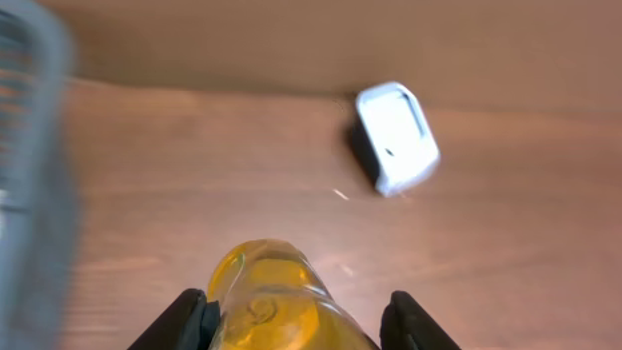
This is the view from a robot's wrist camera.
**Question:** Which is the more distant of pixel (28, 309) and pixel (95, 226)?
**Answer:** pixel (95, 226)

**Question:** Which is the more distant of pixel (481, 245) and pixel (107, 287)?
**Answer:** pixel (481, 245)

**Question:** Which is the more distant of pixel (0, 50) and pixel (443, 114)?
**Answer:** pixel (443, 114)

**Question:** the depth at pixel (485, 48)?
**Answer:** approx. 626 mm

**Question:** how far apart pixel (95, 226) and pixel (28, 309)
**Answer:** approx. 214 mm

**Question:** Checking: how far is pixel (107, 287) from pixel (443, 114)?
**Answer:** approx. 563 mm

